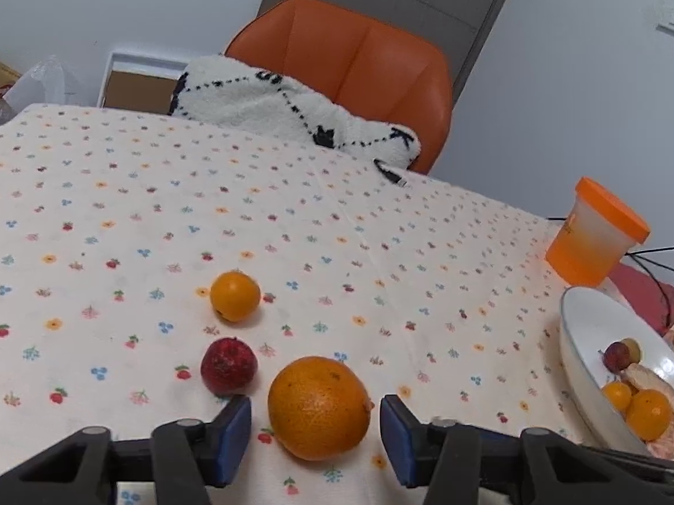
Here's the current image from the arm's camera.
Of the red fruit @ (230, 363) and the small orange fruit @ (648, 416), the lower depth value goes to the red fruit.
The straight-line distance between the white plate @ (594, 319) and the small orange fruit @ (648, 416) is 0.12 m.
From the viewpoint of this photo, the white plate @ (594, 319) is 0.33 m away.
